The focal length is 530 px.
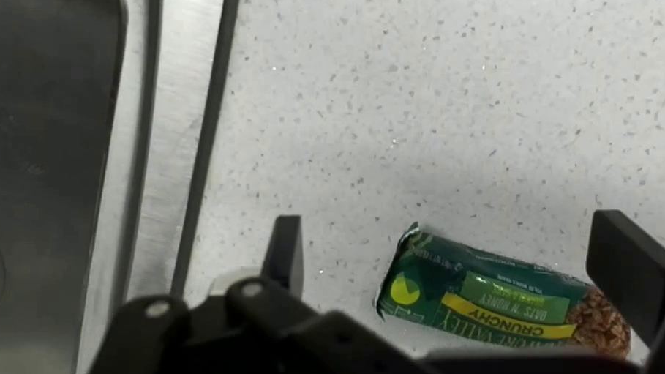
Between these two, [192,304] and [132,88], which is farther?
[192,304]

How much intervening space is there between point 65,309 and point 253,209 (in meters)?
0.263

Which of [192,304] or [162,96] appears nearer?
[162,96]

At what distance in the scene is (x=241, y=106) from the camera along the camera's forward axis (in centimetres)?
25.3

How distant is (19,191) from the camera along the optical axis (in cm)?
41.3

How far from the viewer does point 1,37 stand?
37.7 centimetres

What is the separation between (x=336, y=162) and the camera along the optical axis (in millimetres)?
259

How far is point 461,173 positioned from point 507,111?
36 millimetres

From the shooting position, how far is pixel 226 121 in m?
0.256

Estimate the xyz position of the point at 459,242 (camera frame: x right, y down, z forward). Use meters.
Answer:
(0.063, 0.028, 0.267)

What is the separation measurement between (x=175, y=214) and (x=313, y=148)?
0.249 ft

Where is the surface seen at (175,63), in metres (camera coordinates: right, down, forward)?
(-0.072, -0.057, 0.245)

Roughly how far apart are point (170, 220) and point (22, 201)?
0.216 m

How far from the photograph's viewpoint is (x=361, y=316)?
282 mm

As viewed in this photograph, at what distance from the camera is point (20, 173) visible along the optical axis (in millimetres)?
408

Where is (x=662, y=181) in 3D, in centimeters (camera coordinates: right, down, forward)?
(15.8, -0.2, 25.2)

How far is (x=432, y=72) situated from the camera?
0.797 ft

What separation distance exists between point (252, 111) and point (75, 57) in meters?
0.197

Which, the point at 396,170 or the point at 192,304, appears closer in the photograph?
the point at 396,170

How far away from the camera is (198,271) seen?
0.280 metres

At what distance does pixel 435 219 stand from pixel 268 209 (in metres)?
0.083
